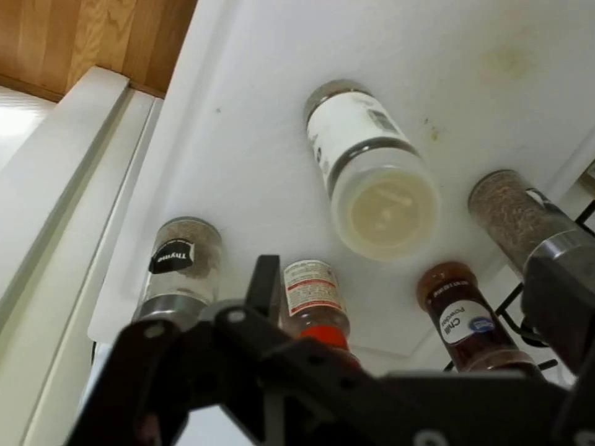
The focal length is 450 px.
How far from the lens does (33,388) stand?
440 mm

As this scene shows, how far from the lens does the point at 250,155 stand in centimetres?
28.0

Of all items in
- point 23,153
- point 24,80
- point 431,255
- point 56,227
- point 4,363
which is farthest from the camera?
point 24,80

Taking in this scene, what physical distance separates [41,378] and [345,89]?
40.9 cm

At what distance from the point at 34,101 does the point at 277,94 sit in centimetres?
116.6

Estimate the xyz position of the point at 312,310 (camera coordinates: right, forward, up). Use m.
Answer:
(0.010, 0.284, -0.055)

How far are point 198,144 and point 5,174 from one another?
1.759ft

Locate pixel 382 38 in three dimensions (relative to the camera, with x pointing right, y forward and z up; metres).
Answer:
(0.047, 0.251, 0.103)

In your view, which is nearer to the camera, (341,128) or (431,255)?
(341,128)

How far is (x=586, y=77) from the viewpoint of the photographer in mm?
281

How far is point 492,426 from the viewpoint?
0.081m

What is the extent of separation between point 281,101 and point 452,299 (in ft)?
0.603

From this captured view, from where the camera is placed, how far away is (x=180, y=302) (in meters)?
0.232

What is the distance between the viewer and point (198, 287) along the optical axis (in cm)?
24.7

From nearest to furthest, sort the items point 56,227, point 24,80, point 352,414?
1. point 352,414
2. point 56,227
3. point 24,80

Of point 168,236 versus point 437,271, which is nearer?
point 168,236

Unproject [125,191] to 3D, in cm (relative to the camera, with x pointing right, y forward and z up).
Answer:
(-29.7, 79.8, 5.4)

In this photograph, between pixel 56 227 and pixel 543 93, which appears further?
pixel 56 227

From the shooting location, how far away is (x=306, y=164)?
0.288 m

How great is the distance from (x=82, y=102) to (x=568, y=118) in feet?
3.117

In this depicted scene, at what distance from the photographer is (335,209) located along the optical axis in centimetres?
18.4

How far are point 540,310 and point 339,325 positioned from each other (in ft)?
0.488

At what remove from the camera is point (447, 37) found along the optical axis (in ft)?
0.838
